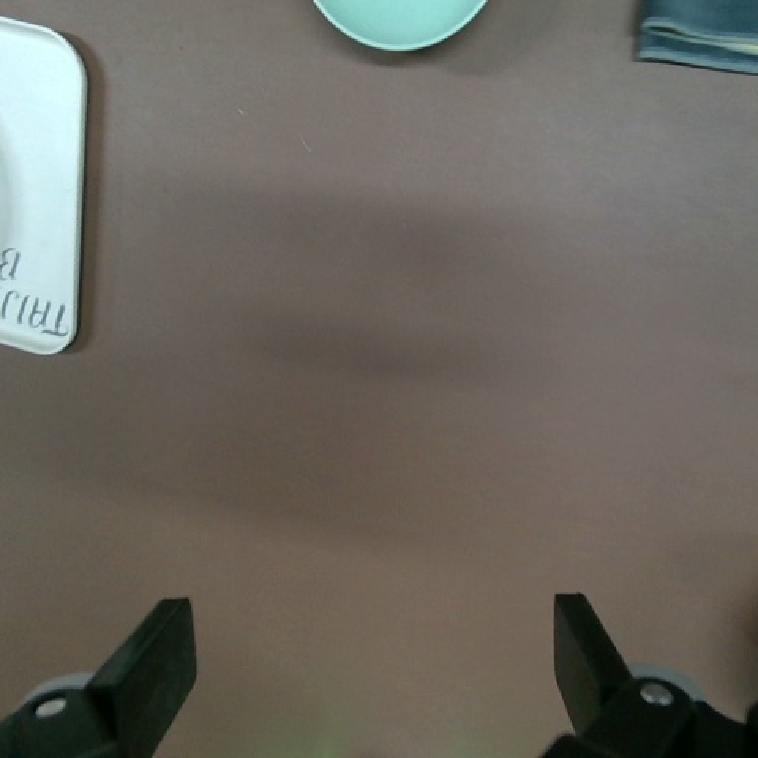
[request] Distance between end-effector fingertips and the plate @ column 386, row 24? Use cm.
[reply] It's 39.0 cm.
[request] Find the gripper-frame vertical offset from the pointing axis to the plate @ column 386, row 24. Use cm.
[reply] Shift 27.1 cm up.
